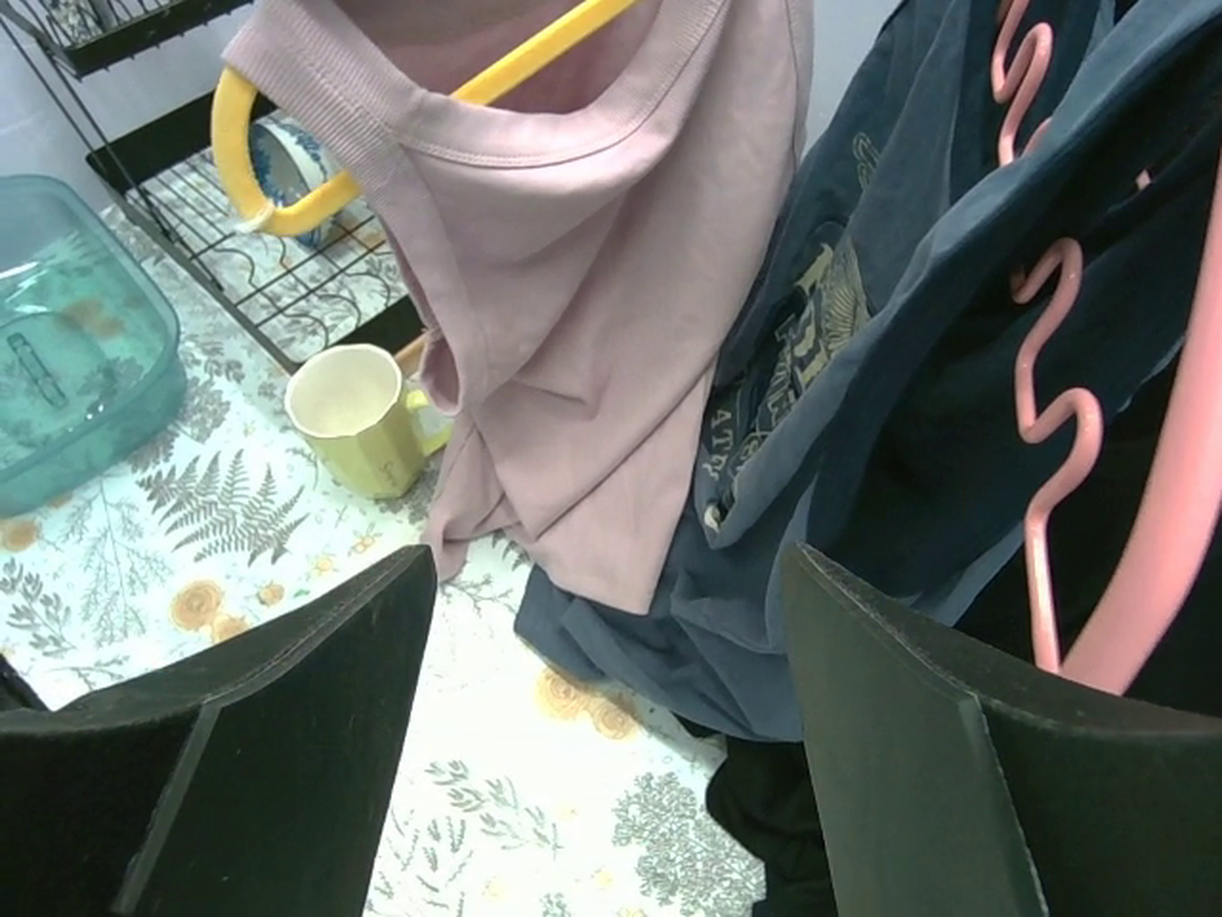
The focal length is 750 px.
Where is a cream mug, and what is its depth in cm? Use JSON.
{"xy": [350, 405], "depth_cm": 54.9}
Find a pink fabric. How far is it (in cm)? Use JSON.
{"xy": [579, 228], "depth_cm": 37.5}
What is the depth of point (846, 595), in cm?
11.1
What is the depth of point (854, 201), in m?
0.42
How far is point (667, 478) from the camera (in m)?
0.48
